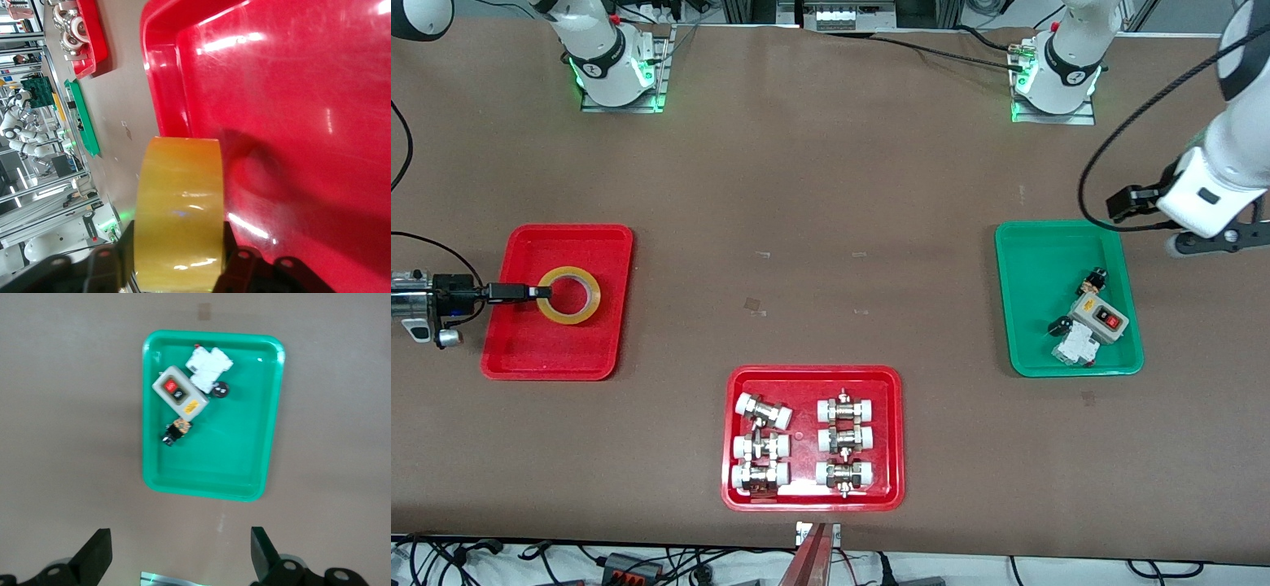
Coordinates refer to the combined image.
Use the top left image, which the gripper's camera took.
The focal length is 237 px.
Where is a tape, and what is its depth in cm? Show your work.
Pixel: (179, 207)
Edge pixels: (134, 214), (223, 217)
Size in the image = √((223 − 134)² + (217 − 214)²) = 89 px
Physical size ≈ 4.9 cm
Depth = focal length × physical size / size in the image = 237 × 4.9 / 89 = 13.0 cm
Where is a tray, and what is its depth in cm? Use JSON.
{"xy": [293, 104], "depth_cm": 14.4}
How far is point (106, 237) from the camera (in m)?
1.165
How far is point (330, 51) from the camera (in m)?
0.117
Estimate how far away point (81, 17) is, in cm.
40.6
